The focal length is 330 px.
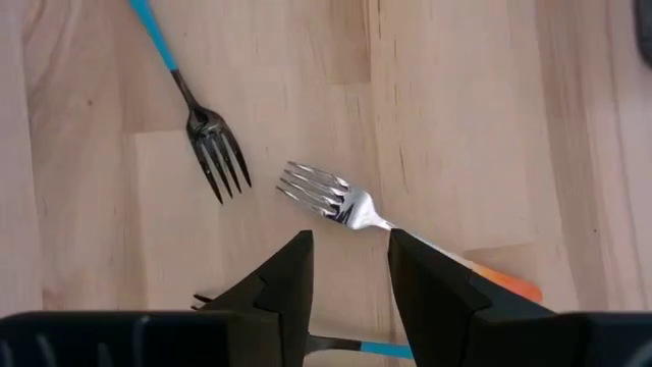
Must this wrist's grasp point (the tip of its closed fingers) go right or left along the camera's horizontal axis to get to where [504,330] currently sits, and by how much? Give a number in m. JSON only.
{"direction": "right", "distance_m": 0.018}

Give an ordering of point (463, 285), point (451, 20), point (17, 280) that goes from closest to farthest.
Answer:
point (463, 285) < point (17, 280) < point (451, 20)

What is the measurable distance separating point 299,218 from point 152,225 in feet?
0.255

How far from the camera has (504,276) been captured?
192 mm

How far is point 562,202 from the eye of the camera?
0.203 meters

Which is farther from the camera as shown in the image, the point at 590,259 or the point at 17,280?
the point at 590,259

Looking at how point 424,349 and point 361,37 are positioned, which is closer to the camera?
point 424,349

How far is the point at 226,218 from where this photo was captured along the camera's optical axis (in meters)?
0.179

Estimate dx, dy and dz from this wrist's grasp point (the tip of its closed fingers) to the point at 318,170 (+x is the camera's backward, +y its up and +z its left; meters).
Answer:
(-0.077, 0.027, 0.014)

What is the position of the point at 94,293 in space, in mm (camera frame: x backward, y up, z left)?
(-170, -56, 119)

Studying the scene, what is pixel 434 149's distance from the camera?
195 millimetres

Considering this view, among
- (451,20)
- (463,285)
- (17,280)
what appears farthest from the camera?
(451,20)

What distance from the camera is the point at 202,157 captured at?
0.176 metres

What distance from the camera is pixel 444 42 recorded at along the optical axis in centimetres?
19.9

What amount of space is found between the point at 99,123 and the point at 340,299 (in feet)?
0.527

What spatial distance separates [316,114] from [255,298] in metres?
0.140

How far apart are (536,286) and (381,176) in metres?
0.117

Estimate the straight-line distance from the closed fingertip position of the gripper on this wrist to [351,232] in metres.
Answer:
0.078

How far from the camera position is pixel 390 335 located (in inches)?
7.36

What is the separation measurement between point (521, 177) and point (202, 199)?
18.8 centimetres

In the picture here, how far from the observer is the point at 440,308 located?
71 mm

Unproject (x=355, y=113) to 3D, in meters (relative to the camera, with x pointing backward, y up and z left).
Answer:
(-0.190, 0.041, -0.018)

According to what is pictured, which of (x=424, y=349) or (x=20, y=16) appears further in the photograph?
(x=20, y=16)

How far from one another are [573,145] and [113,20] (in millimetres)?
279

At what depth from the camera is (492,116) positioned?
20.0 cm

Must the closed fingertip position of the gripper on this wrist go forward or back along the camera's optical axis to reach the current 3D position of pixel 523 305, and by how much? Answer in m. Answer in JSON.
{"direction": "back", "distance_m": 0.048}

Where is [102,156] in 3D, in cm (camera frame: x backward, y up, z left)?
(-17.3, 1.5, 11.7)
